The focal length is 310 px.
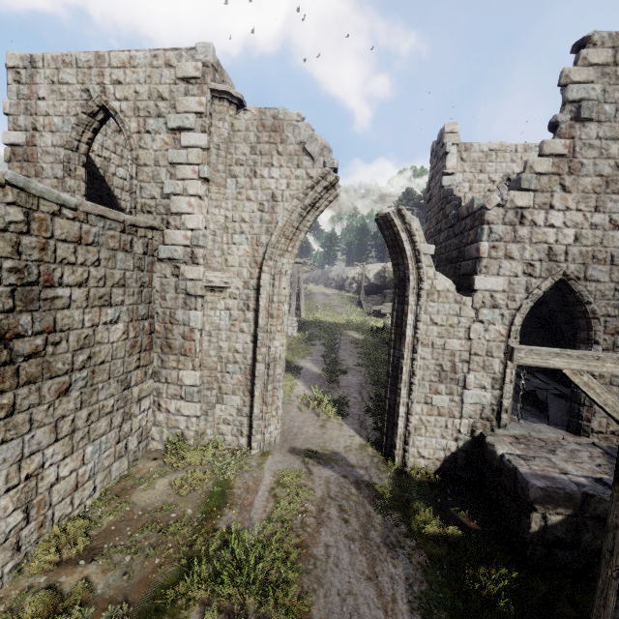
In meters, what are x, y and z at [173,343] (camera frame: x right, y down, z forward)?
(-3.70, 0.94, 8.43)

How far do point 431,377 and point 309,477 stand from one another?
403 cm

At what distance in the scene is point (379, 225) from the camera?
830 cm

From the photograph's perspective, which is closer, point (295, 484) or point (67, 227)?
point (67, 227)

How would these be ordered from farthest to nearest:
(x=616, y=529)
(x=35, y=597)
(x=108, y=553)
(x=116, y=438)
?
1. (x=116, y=438)
2. (x=108, y=553)
3. (x=35, y=597)
4. (x=616, y=529)

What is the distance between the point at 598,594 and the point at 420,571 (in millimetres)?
2795

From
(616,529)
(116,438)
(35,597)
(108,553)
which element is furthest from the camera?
(116,438)

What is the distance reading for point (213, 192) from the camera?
825 cm

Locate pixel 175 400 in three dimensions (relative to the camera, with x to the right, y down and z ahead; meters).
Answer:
(-3.69, 2.52, 8.52)

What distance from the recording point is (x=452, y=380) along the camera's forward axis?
8102mm

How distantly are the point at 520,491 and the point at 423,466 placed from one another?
2.57 m

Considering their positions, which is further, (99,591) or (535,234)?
(535,234)

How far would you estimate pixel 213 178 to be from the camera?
8219 millimetres

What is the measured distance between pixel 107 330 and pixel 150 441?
12.2ft

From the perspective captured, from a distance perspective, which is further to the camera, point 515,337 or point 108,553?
point 515,337

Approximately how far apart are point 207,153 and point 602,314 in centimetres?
1067

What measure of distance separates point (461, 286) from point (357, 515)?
6.44 m

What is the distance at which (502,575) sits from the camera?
5227 mm

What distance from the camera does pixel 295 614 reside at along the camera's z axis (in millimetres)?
4770

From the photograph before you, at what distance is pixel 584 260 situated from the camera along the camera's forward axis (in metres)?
7.53

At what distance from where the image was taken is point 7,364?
486 centimetres

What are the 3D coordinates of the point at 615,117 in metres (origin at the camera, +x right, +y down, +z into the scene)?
(7.19, -4.51, 7.27)

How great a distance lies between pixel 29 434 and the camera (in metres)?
5.29
